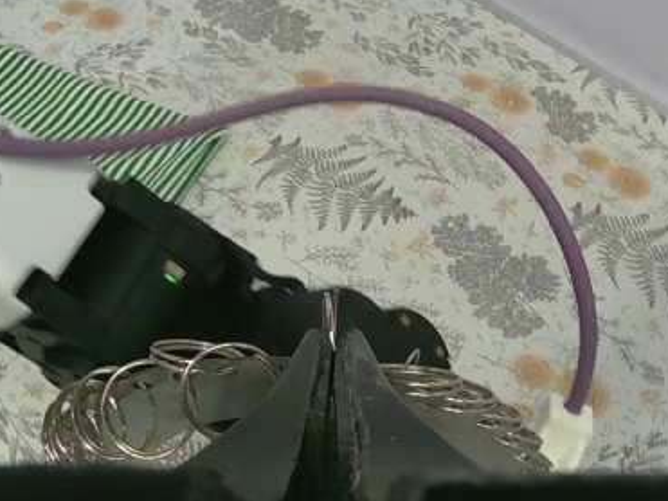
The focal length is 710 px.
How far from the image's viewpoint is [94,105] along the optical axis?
66.9 cm

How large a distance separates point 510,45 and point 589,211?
0.24 m

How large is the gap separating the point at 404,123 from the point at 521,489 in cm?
67.8

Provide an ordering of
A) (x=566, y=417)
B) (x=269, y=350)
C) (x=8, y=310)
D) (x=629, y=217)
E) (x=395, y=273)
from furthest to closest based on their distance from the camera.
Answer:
(x=629, y=217), (x=395, y=273), (x=566, y=417), (x=269, y=350), (x=8, y=310)

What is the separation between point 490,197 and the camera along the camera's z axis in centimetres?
64.6

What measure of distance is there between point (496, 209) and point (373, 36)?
10.24 inches

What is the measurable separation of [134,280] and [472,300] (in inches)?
14.56

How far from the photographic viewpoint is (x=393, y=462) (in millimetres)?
78

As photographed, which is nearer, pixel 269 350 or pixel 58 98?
pixel 269 350

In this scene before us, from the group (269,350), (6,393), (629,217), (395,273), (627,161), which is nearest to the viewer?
(269,350)

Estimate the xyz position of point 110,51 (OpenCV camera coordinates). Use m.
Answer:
(-0.231, -0.206, 0.731)

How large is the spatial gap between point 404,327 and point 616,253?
43.1cm

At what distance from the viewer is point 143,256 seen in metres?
0.27

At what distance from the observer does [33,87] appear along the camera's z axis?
67.7 cm

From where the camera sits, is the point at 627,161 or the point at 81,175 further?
the point at 627,161

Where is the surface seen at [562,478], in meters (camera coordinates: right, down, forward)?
(0.011, 0.011, 0.034)

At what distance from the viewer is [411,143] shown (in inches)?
26.80

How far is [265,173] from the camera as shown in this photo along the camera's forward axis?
645 millimetres

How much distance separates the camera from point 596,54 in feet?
2.54

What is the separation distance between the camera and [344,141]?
2.214 ft

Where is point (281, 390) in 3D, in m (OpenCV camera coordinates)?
(-0.008, 0.021, 0.104)

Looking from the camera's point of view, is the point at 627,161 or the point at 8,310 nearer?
the point at 8,310

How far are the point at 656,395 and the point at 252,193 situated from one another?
0.37m
